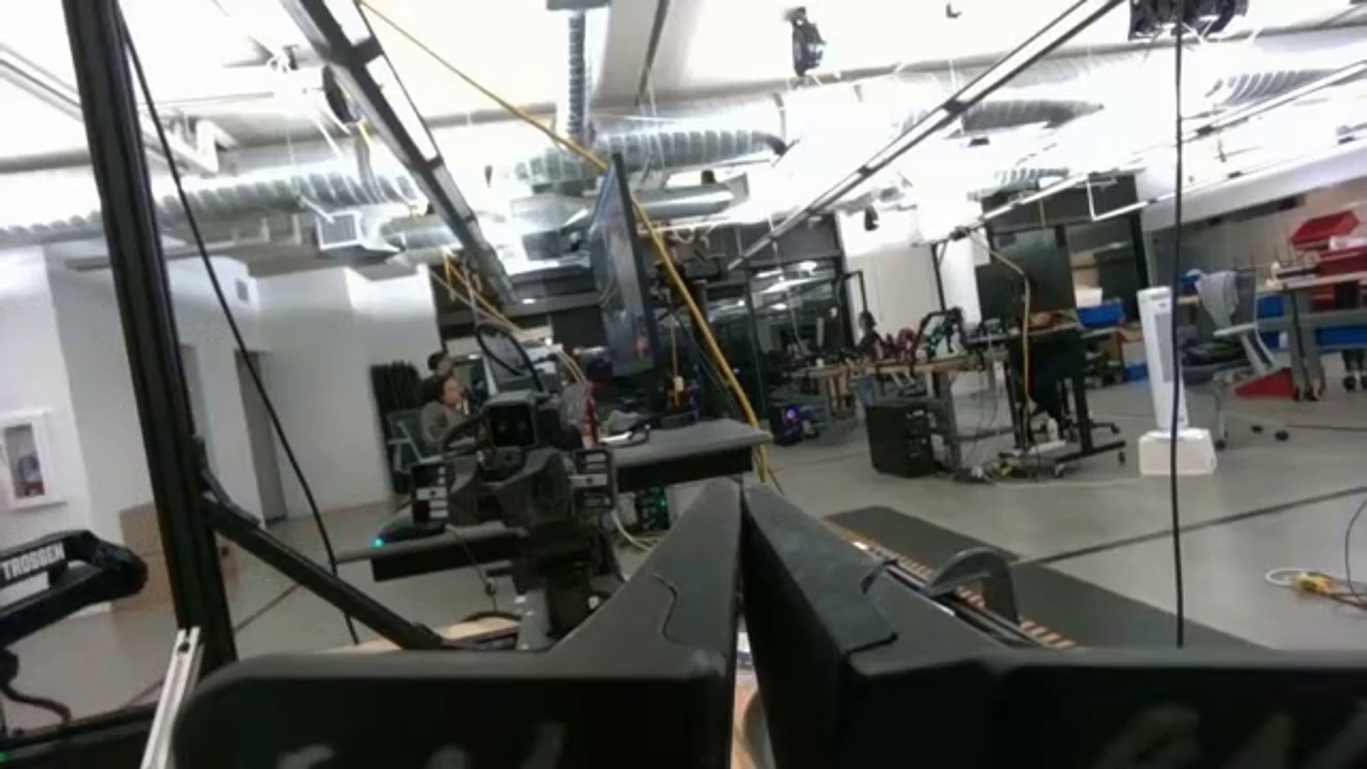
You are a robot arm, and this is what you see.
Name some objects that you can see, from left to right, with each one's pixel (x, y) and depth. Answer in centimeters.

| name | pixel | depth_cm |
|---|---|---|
| silver air duct | [250, 195] | 405.7 |
| silver air duct | [575, 122] | 430.2 |
| black monitor | [614, 246] | 135.6 |
| silver air duct | [697, 133] | 456.8 |
| silver air duct | [990, 116] | 506.2 |
| black monitor | [1047, 265] | 496.9 |
| black floor mat | [1088, 614] | 255.5 |
| blue bin | [1109, 312] | 530.8 |
| gray office chair | [1229, 300] | 462.6 |
| silver air duct | [1239, 88] | 484.6 |
| blue bin | [1269, 306] | 482.2 |
| blue bin | [1346, 336] | 465.5 |

